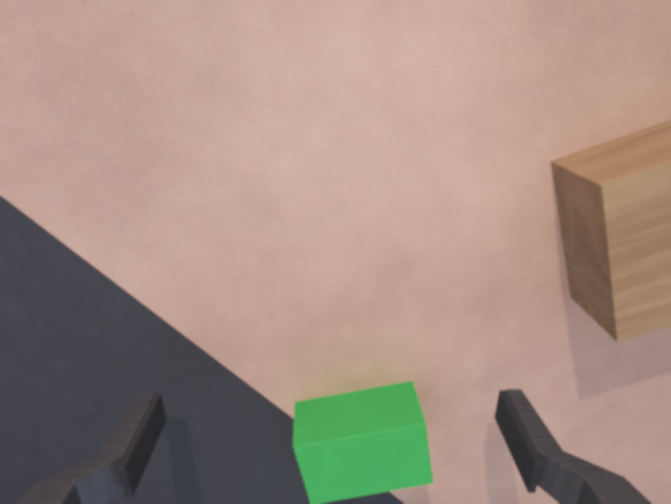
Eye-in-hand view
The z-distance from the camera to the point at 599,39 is 11.5 cm.
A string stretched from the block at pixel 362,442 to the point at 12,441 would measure 12.5 cm.
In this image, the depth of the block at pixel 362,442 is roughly 14.1 cm.
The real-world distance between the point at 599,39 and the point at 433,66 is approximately 4.3 cm.
